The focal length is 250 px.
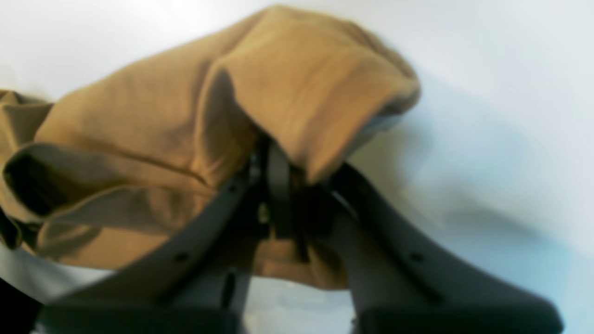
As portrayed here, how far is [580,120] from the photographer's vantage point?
99mm

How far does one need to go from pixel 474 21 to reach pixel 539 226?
0.095m

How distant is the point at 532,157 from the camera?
0.108 metres

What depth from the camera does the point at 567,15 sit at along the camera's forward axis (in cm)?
9.1

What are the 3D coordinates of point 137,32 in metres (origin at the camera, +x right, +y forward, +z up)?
(-0.095, 0.149, 0.080)

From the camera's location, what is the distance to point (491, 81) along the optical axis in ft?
0.342

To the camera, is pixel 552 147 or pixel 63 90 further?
pixel 63 90

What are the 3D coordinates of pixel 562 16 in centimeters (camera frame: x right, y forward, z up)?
(9.7, 9.1, 5.5)

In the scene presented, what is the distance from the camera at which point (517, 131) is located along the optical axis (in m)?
0.107

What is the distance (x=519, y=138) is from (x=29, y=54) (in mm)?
304

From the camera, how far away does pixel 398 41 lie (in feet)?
0.363

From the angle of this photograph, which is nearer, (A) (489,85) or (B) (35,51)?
(A) (489,85)

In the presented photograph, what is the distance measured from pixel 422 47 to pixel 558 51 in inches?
1.89

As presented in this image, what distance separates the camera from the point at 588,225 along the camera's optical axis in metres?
0.109

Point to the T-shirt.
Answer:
[140,121]

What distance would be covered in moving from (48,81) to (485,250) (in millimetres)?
296

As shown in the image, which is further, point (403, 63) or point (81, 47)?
point (81, 47)

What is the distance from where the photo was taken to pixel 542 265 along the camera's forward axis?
0.390 ft
